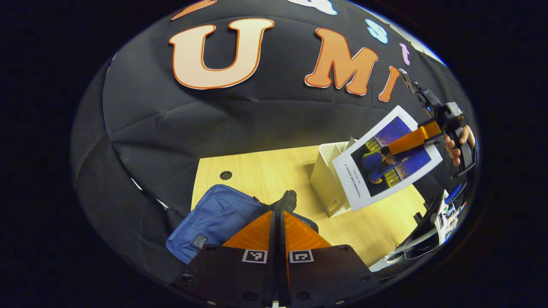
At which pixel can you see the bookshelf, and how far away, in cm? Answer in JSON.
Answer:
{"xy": [329, 179], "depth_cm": 39.8}

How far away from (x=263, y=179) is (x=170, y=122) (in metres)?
0.446

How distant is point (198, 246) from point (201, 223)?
0.241 feet

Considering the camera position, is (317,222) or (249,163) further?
(249,163)

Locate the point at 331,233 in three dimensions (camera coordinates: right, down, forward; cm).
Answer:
(19.4, 29.5, 35.4)

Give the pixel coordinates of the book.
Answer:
(388,160)

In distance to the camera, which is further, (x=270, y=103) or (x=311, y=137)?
(x=311, y=137)

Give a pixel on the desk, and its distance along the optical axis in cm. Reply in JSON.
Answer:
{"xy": [265, 171], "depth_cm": 57.5}

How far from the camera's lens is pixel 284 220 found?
0.362 feet

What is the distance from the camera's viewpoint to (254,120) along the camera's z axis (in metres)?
0.495

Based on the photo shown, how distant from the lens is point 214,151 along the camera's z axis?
574 millimetres

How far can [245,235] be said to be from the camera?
8.5 centimetres

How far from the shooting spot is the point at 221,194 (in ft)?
1.179

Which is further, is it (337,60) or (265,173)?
(265,173)

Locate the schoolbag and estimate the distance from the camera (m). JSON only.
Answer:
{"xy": [214, 220], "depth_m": 0.294}

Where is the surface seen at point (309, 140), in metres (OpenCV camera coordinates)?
(0.179, -0.085, 0.658)

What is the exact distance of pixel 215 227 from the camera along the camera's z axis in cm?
27.9

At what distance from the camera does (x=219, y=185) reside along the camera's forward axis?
1.265 ft

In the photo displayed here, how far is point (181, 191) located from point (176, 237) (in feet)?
1.414

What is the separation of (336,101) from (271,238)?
0.592 meters

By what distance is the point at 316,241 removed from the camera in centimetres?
7.5
